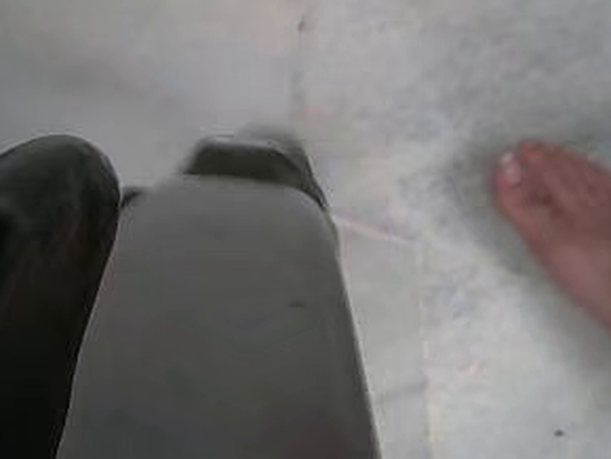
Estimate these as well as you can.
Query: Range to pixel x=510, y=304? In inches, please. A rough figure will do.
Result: 25 in.
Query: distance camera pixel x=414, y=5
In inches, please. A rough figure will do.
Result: 23 in.
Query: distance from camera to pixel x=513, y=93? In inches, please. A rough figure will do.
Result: 24 in.
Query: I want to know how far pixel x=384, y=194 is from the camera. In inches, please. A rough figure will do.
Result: 24 in.
